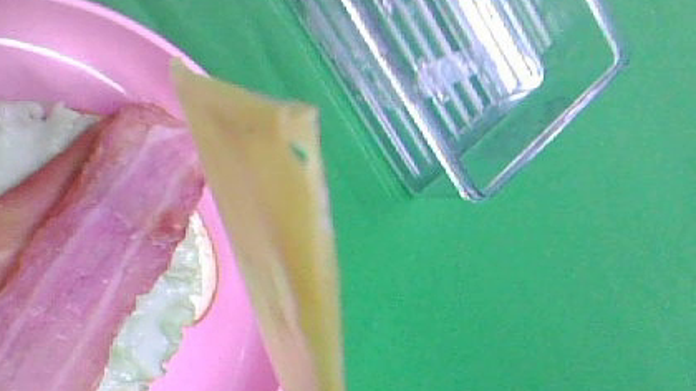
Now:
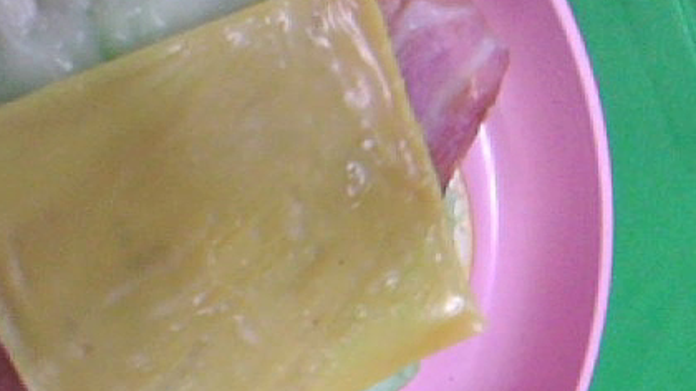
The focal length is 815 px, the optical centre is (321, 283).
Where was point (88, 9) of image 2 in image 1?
out of view
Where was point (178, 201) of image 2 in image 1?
[22, 240]
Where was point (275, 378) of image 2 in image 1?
[88, 342]
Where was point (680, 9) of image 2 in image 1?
[351, 125]
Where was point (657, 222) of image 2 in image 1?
[355, 257]
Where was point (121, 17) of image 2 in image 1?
out of view
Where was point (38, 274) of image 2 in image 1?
out of view
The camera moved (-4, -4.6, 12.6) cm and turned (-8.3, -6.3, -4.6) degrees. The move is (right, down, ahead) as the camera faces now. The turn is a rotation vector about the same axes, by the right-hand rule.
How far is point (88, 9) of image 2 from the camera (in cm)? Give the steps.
Match in image 1: out of view, so can't triangulate
Depth ≈ 14.5 cm
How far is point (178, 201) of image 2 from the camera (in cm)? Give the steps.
Match in image 1: (22, 240)
Lens distortion: small
Without the rotation = (22, 240) rotated by (8.3, 6.3, 4.6) degrees = (124, 103)
Parallax in y = 103 - 201 = -98 px
Pixels from centre = 103 - 283 = -180 px
Depth = (focal length × move down - pixels from centre × move ahead) / parallax = (815 × (-4.6) - (-180) × 12.6) / (-98) = (-3749 - (-2268)) / (-98) = -1481 / (-98) = 15.1 cm
